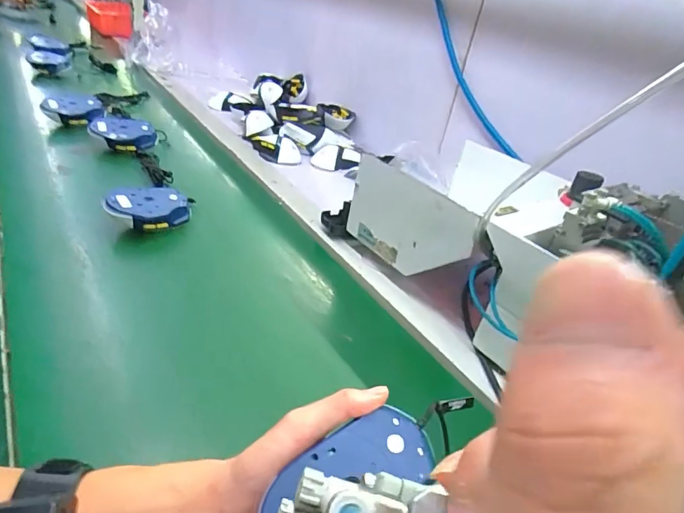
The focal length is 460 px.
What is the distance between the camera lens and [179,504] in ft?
0.88

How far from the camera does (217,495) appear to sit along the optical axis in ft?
0.89

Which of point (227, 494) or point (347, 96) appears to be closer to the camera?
point (227, 494)

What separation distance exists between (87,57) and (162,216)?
1.09m

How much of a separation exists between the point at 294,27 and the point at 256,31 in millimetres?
268

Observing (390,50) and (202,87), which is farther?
(202,87)

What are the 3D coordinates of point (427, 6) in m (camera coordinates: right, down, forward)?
(0.169, -0.502, 0.932)

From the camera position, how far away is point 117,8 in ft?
5.62

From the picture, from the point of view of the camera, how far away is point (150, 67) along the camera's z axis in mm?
1435

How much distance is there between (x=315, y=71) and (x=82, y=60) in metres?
0.73

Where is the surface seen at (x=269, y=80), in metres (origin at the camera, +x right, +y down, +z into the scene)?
(-0.197, -0.475, 1.215)

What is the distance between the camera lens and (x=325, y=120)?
1.02 metres

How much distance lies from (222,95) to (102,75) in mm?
416

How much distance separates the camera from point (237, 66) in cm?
183.1

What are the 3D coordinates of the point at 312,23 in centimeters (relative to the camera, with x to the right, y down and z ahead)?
(-9.0, -67.8, 132.3)

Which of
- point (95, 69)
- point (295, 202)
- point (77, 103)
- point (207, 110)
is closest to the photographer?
point (295, 202)

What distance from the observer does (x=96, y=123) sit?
0.84 meters

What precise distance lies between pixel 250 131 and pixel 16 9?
5.196 feet

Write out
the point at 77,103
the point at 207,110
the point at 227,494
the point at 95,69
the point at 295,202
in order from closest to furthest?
1. the point at 227,494
2. the point at 295,202
3. the point at 77,103
4. the point at 207,110
5. the point at 95,69

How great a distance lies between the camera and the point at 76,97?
957 mm

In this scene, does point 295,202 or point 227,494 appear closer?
point 227,494

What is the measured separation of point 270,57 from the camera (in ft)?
5.35

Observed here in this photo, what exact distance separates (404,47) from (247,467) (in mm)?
1070
